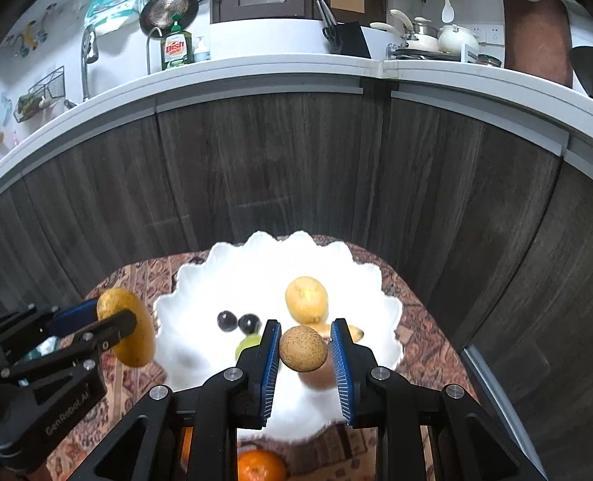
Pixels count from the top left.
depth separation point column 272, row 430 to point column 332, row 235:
0.455 m.
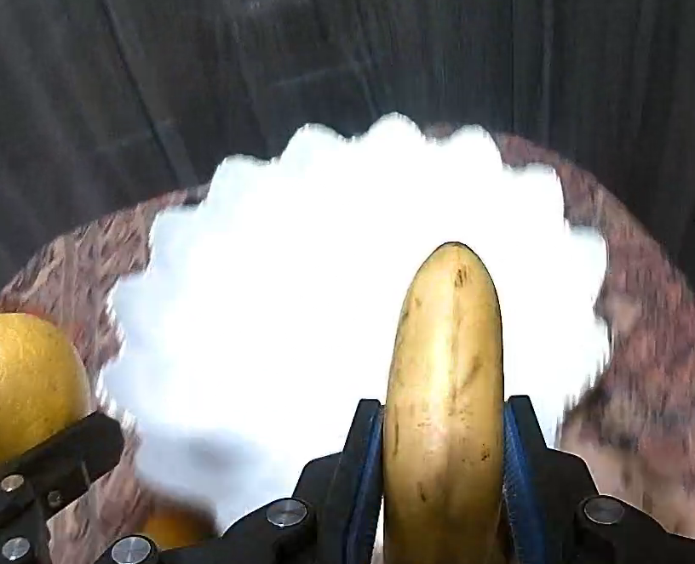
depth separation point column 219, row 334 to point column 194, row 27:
0.106 m.
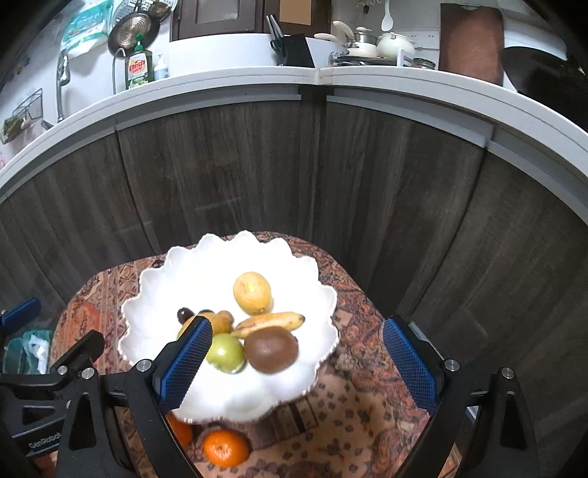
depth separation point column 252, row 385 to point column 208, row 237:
0.115 m.
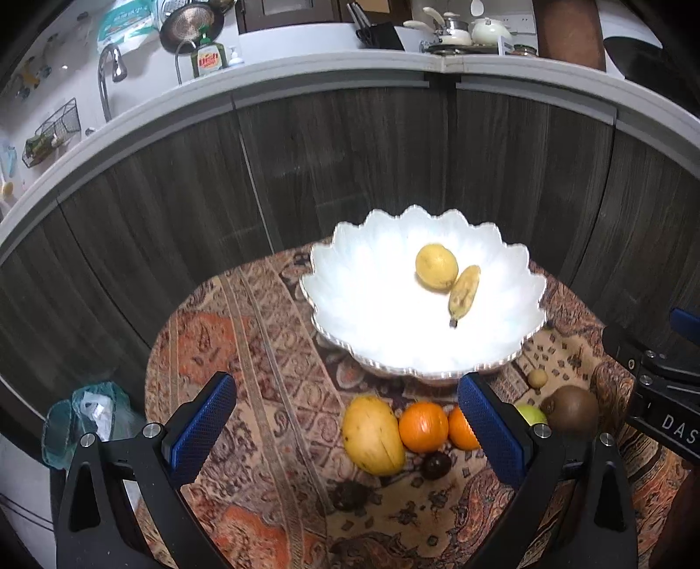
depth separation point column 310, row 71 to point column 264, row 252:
0.210 m.
